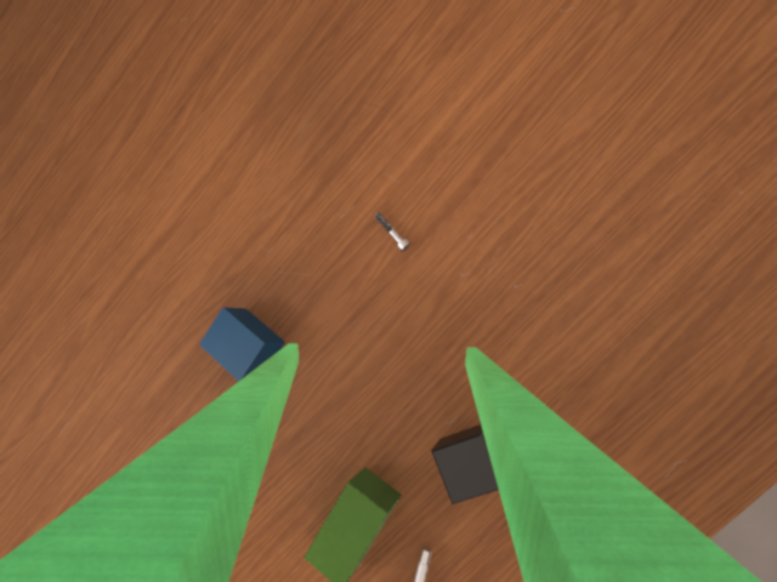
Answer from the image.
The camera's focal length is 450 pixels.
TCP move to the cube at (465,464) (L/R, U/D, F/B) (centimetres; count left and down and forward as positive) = [-6, 14, 11]
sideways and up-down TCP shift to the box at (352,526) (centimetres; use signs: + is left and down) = [2, 20]
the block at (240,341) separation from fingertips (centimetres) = 25
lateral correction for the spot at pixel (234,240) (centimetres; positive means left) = 14
